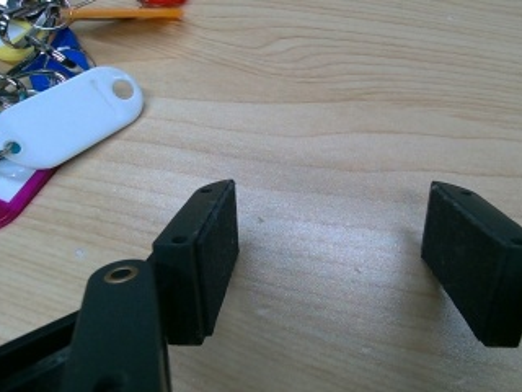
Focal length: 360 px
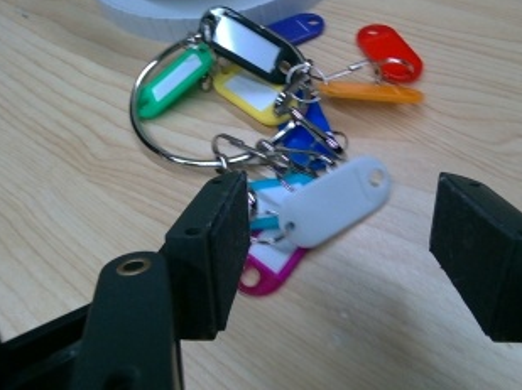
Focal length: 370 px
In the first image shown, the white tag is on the left.
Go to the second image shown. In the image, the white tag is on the right.
